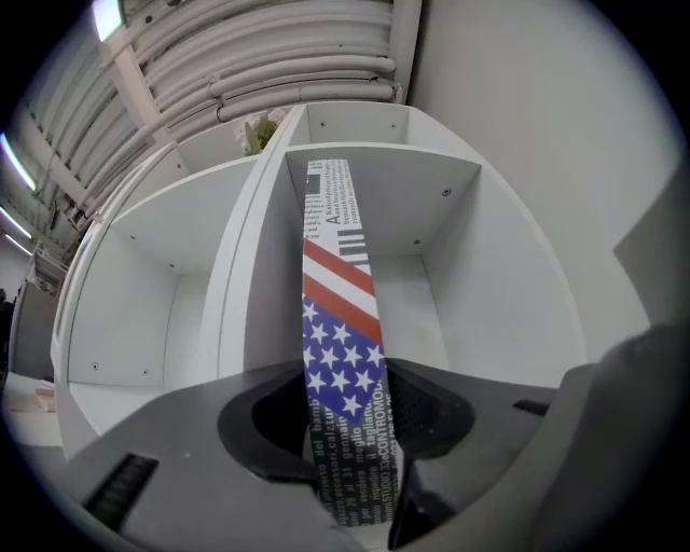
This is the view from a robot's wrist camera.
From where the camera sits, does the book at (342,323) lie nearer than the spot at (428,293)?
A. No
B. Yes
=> B.
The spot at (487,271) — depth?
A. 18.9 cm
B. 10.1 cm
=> A.
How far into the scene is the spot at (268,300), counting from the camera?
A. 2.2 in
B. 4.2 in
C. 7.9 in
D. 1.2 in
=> B.
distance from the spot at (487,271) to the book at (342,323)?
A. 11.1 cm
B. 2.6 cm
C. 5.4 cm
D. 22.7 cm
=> D.
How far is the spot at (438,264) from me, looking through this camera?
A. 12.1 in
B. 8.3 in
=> A.
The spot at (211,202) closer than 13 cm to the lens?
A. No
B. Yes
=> A.
